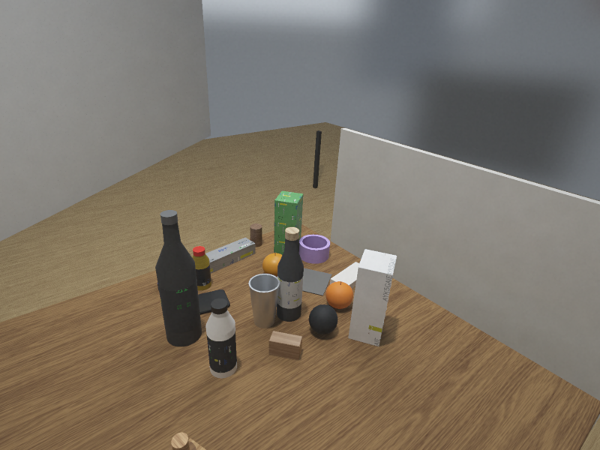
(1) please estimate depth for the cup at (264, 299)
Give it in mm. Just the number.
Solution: 813
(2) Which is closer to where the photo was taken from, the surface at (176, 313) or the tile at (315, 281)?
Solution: surface at (176, 313)
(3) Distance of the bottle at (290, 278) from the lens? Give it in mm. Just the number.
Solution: 828
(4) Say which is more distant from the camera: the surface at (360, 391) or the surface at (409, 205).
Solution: surface at (409, 205)
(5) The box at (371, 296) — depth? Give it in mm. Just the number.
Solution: 776
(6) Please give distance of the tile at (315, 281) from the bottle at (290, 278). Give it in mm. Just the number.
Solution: 214
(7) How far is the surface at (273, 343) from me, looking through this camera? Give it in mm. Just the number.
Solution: 776
